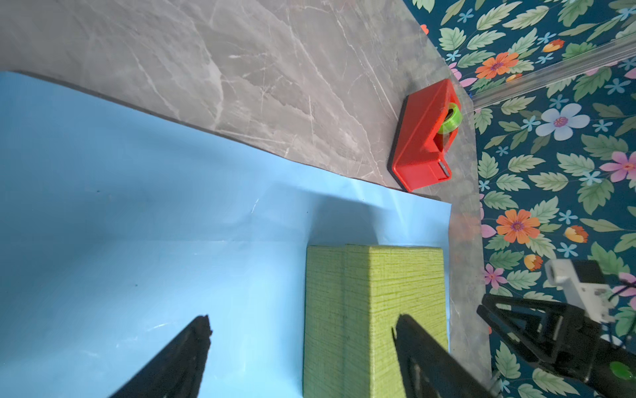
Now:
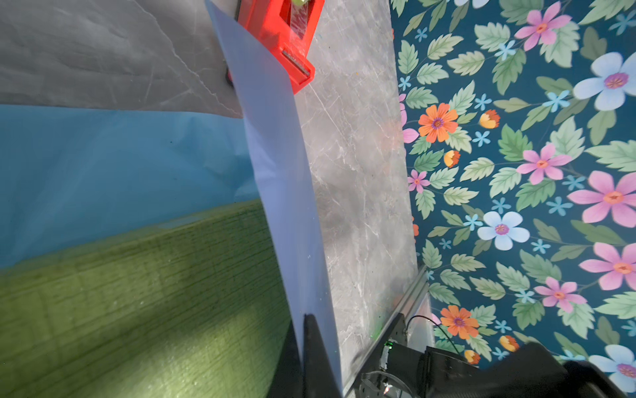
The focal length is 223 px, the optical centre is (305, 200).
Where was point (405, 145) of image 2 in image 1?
[483, 239]
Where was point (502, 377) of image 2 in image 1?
moved
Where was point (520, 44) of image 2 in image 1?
[606, 175]
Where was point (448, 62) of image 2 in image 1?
[529, 176]
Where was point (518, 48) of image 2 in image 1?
[604, 179]
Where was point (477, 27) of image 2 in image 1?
[559, 154]
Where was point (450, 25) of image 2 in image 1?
[531, 148]
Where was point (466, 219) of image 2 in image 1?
hidden
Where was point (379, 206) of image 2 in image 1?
[461, 287]
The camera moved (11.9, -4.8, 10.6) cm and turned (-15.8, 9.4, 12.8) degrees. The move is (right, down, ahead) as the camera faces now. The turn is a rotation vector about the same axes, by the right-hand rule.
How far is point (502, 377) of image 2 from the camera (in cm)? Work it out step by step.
Same point in image 1: it moved, so can't triangulate
Estimated depth ≈ 13.7 cm
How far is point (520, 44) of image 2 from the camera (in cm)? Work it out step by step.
Same point in image 1: (606, 175)
Lens distortion: small, but non-square pixels can throw off triangulation
Estimated depth ≈ 44.8 cm
